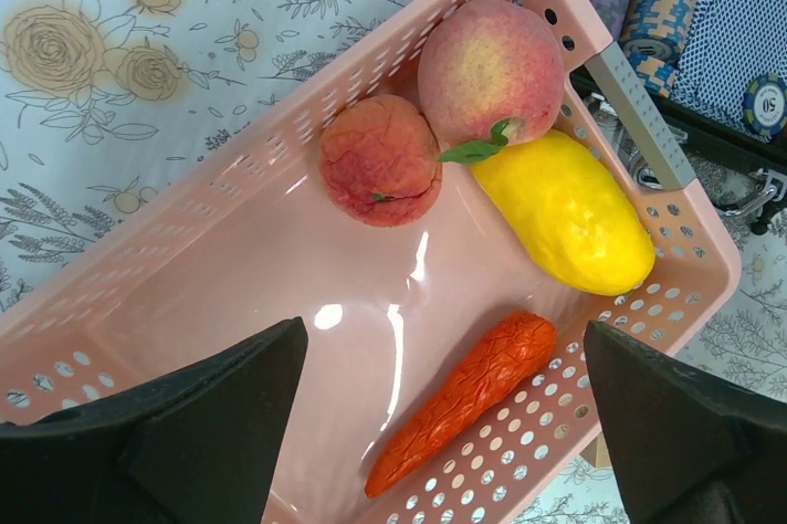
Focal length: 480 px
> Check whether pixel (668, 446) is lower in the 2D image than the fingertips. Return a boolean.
true
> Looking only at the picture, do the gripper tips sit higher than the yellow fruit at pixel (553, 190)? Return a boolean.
false
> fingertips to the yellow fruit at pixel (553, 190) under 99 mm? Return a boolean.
false
